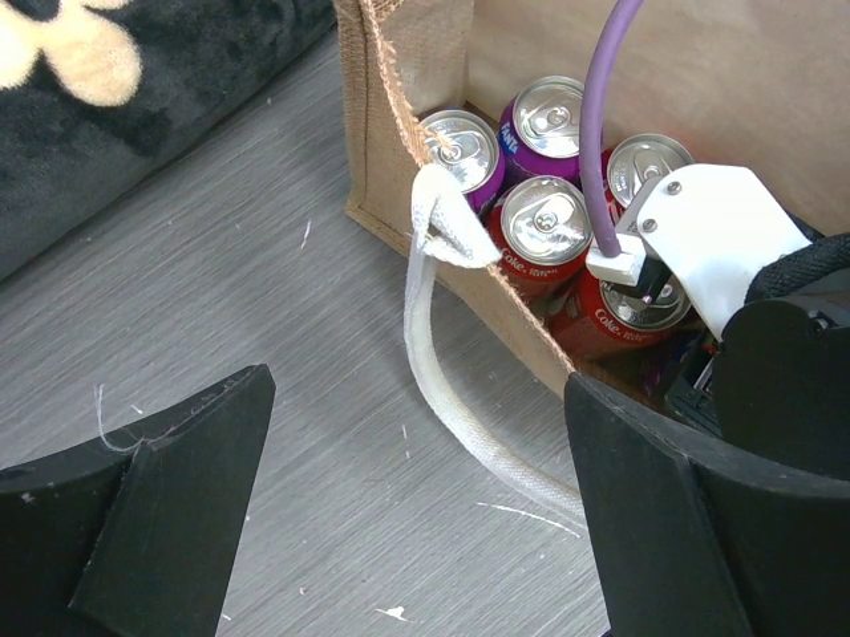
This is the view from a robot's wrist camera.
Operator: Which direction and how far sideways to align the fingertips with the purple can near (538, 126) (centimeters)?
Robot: Right: 6.9 cm
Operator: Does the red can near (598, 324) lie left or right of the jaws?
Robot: Right
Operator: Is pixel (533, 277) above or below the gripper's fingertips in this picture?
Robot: Above
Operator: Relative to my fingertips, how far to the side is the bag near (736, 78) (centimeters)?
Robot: Right: 17.4 cm
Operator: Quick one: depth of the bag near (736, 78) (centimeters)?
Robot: 28.6 cm
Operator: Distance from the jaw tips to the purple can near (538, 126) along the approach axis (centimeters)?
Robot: 20.4 cm
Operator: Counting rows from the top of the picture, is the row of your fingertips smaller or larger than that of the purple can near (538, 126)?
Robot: Larger
